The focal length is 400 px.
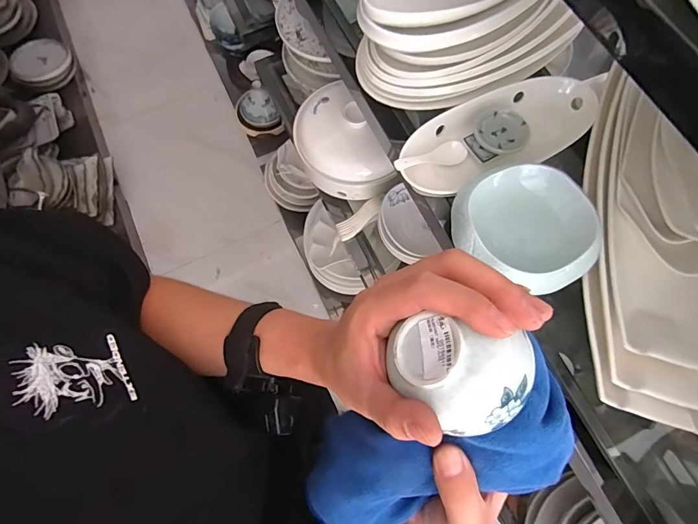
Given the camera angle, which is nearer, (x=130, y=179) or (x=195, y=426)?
(x=195, y=426)

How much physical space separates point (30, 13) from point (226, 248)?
5.276 ft

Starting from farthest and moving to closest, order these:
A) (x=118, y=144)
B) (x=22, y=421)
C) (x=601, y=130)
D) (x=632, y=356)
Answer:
(x=118, y=144) → (x=601, y=130) → (x=632, y=356) → (x=22, y=421)

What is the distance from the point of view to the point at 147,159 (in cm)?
184.7

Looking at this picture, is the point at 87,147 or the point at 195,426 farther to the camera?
the point at 87,147

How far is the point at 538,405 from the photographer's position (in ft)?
0.72

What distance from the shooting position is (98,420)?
0.22 m

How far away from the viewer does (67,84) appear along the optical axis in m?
1.82

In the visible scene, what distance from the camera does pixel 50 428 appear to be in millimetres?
194

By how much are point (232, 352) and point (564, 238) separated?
0.44m

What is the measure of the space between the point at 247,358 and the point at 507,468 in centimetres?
19.9

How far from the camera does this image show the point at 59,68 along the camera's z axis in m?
1.78

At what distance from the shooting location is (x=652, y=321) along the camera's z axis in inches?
20.69

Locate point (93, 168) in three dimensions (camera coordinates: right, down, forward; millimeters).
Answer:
(-1026, -376, 1595)

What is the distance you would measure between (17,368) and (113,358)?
0.188ft

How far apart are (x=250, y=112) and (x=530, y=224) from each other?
1.39m

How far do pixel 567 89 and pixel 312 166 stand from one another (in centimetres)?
54.1

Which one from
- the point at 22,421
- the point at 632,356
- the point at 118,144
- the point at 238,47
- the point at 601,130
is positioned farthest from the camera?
the point at 118,144

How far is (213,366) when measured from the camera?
332 mm

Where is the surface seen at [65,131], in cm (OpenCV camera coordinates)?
(-129.7, -59.7, 181.3)

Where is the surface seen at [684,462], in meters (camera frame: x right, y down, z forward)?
(1.032, 0.617, 1.219)

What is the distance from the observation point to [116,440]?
22.1 cm

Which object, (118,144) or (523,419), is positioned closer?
(523,419)
